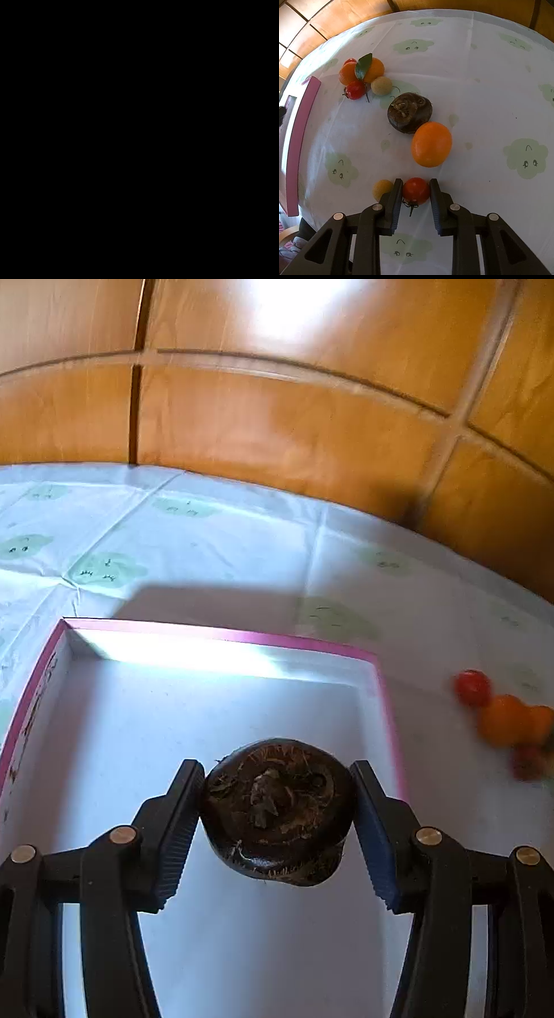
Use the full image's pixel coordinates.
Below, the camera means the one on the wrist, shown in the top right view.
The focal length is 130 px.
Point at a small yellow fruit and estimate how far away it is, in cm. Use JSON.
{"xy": [381, 188], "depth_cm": 11.6}
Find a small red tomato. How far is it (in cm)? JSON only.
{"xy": [416, 190], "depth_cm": 10.4}
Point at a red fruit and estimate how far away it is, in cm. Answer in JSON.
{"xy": [355, 89], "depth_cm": 14.6}
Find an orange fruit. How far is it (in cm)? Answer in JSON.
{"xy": [431, 144], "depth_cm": 10.1}
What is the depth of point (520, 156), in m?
0.104
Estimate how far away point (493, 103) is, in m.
0.120
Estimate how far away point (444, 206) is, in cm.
7.8
